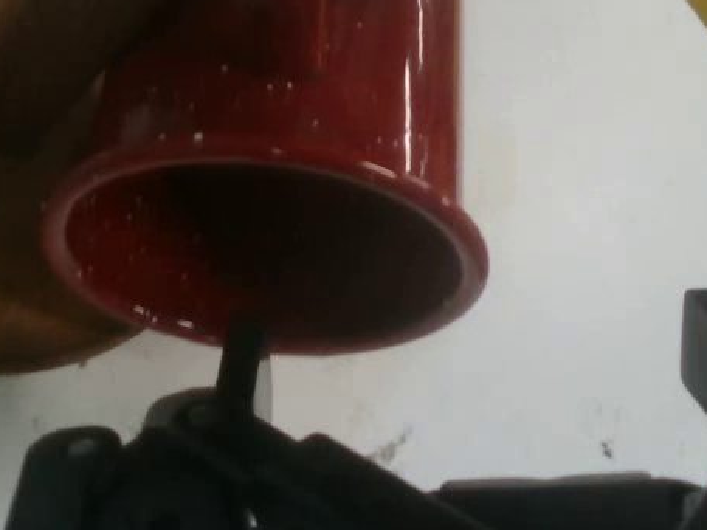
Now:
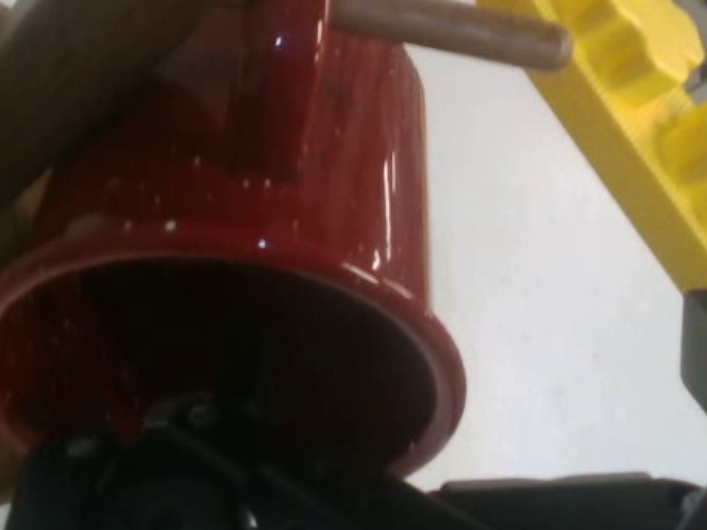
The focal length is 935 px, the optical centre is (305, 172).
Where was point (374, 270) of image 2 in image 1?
[392, 165]
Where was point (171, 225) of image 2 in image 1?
[198, 136]
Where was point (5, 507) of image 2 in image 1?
[106, 355]
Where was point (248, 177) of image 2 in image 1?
[271, 80]
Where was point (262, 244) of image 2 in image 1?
[283, 147]
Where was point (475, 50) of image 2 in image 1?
out of view
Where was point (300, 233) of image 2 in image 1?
[318, 133]
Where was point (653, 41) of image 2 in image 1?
out of view
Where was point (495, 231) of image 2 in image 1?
[567, 68]
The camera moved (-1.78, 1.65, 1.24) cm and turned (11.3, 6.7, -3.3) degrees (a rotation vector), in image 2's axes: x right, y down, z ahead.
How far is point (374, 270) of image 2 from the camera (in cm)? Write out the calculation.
Match in image 1: (392, 165)
Lens distortion: small
Corrected for the turn = (392, 165) rotated by (-11.3, -6.7, 3.3) degrees = (278, 353)
Disparity in x = 278 - 374 = -96 px
Pixels from centre = 278 - 305 = -27 px
Depth = (focal length * move right - pixels from centre * move ahead) / disparity = (935 * (-1.78) - (-27) * 1.24) / (-96) = (-1664.3 - (-33.48)) / (-96) = -1630.82 / (-96) = 17.0 cm
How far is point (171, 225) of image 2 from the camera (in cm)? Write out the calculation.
Match in image 1: (198, 136)
Lens distortion: small
Corrected for the turn = (198, 136) rotated by (-11.3, -6.7, 3.3) degrees = (80, 313)
Disparity in x = 80 - 171 = -91 px
Pixels from centre = 80 - 305 = -225 px
Depth = (focal length * move right - pixels from centre * move ahead) / disparity = (935 * (-1.78) - (-225) * 1.24) / (-91) = (-1664.3 - (-279)) / (-91) = -1385.3 / (-91) = 15.2 cm
